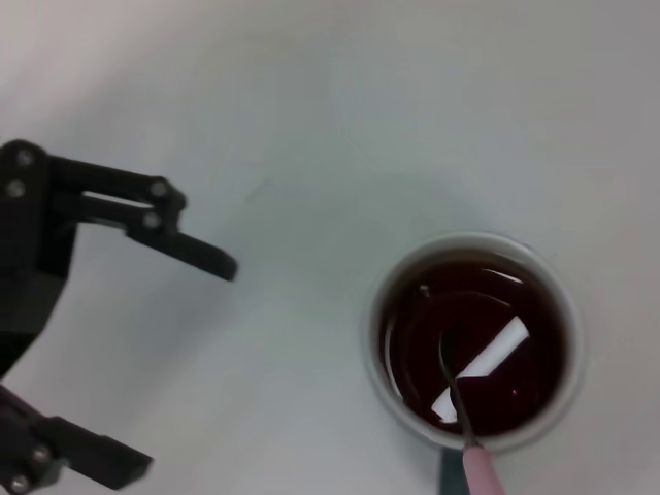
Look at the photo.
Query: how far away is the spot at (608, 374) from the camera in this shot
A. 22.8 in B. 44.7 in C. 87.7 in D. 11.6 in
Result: D
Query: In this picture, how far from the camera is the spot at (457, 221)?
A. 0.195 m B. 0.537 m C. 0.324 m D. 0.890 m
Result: C
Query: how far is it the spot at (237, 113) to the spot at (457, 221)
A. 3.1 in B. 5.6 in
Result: B
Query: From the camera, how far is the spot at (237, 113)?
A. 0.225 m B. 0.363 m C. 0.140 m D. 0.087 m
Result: B
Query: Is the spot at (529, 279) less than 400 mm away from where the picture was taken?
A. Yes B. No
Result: A
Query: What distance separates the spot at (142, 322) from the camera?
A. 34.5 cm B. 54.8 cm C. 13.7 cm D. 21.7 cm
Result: A
